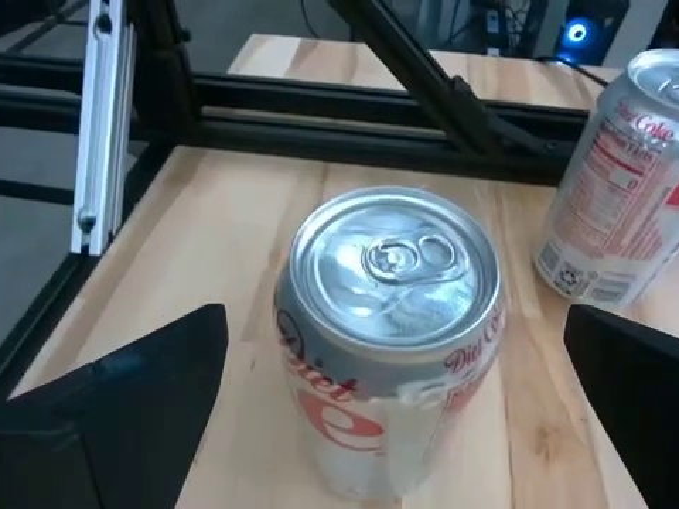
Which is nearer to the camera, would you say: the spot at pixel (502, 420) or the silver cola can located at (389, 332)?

The silver cola can located at (389, 332).

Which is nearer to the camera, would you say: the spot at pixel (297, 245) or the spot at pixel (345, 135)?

The spot at pixel (297, 245).

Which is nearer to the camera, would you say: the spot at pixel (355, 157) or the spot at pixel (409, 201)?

The spot at pixel (409, 201).

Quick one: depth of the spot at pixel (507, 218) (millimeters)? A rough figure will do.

~298 mm.

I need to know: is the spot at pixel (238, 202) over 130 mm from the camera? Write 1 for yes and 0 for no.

1

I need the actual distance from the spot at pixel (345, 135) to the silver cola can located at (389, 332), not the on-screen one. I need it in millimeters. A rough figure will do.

~250 mm.

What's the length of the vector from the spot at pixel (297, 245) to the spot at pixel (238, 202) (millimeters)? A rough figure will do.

~200 mm.

